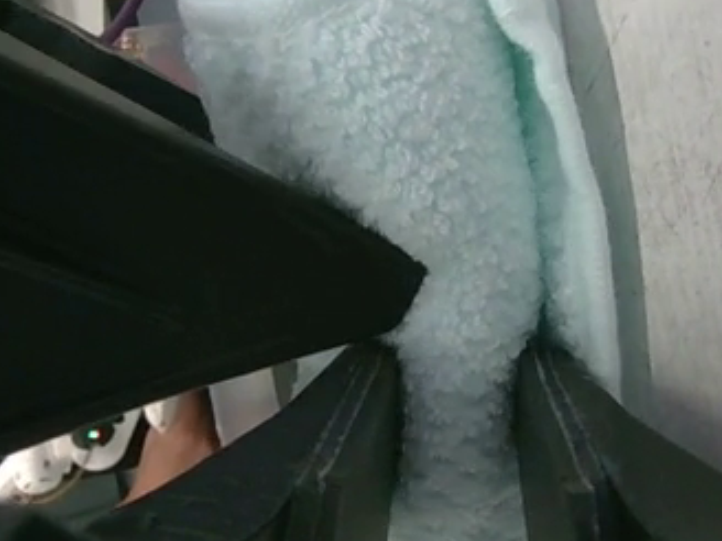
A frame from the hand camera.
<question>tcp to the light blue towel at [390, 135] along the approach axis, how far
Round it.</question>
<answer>Along the tool axis, the light blue towel at [390, 135] sits beyond the tool tip by 1 centimetre.</answer>
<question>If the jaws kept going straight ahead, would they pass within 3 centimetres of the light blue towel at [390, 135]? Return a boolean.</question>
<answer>False</answer>
